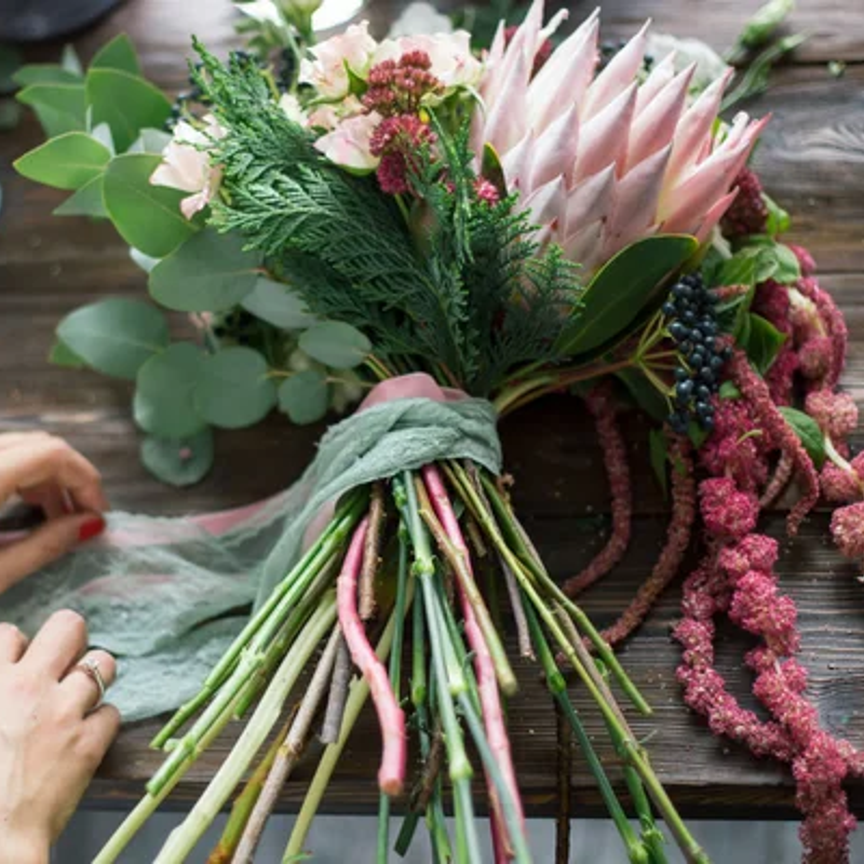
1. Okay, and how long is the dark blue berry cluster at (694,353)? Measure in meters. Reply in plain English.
Roughly 0.085 meters at its longest.
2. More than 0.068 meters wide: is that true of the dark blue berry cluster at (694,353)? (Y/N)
N
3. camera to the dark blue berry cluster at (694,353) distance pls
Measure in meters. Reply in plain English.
Maybe 1.015 meters.
